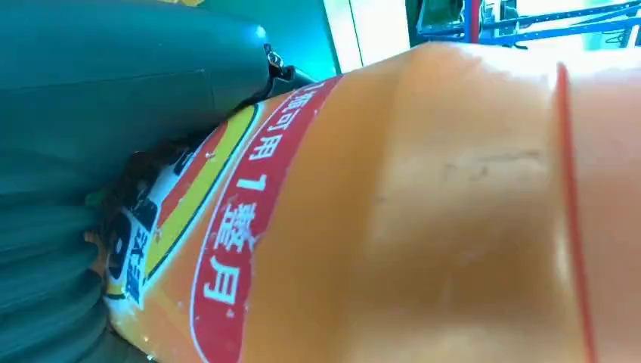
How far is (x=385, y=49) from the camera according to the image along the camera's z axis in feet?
3.33
